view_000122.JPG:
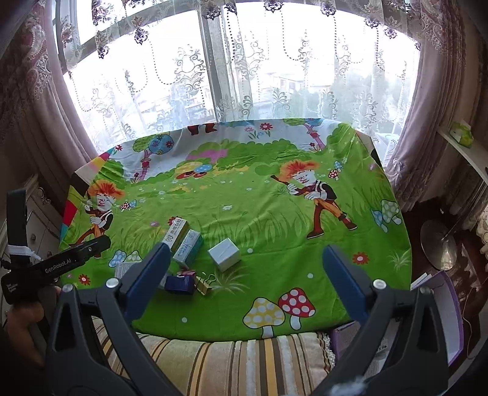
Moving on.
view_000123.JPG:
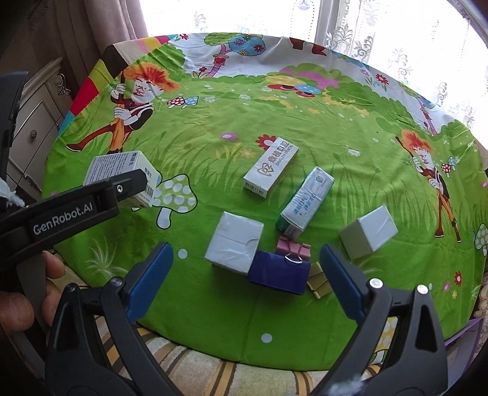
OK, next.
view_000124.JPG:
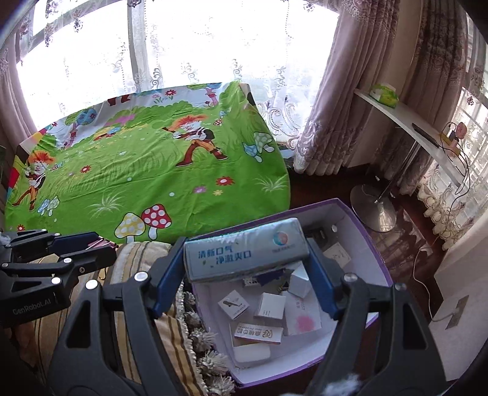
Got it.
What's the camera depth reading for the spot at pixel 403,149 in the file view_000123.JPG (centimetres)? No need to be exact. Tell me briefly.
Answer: About 26 cm from the camera.
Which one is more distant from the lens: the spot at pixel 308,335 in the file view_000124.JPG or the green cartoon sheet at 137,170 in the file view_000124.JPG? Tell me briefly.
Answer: The green cartoon sheet at 137,170 in the file view_000124.JPG is further away.
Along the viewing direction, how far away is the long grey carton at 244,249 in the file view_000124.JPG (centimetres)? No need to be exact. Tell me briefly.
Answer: Approximately 10 cm.
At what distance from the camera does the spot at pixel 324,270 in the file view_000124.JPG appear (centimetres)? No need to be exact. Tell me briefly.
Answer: The spot at pixel 324,270 in the file view_000124.JPG sits about 8 cm away.
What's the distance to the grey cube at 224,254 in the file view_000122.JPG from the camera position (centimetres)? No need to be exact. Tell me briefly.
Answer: Roughly 30 cm.
